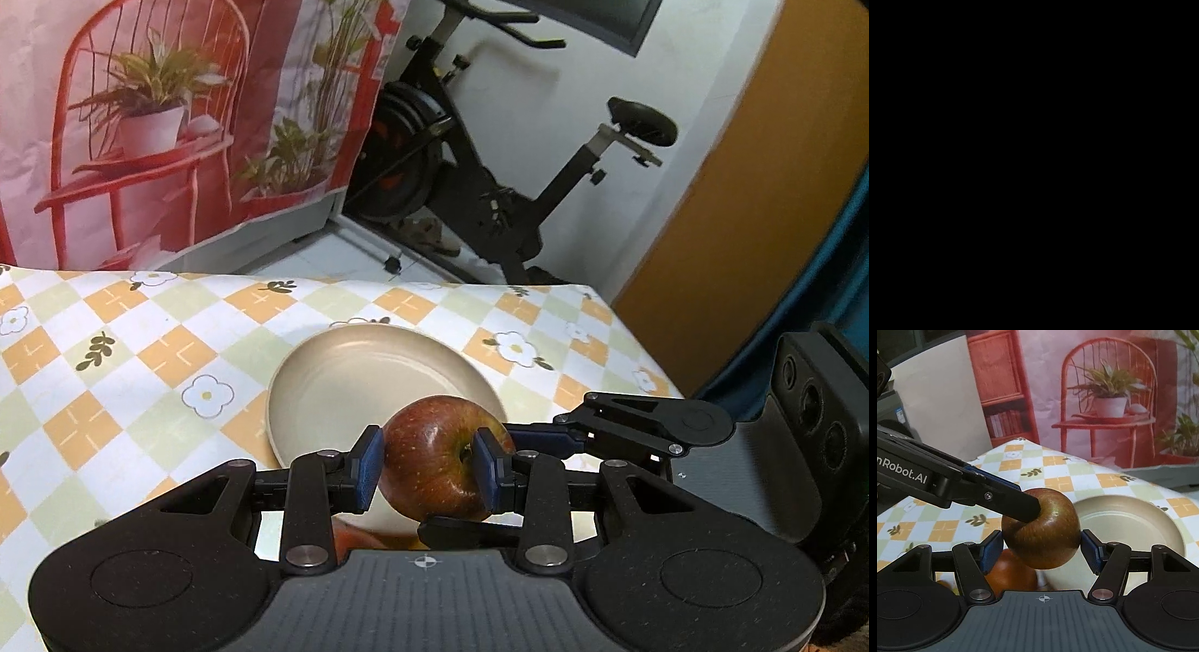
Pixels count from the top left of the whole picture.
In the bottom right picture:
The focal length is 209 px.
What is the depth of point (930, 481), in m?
0.085
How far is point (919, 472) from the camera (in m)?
0.081
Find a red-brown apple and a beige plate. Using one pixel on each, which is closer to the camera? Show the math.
Red-brown apple: at (1051, 532), depth ≈ 12.5 cm
Beige plate: at (1132, 521), depth ≈ 29.4 cm
Compare the depths: 12.5 < 29.4
Answer: red-brown apple
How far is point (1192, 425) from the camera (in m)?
0.777
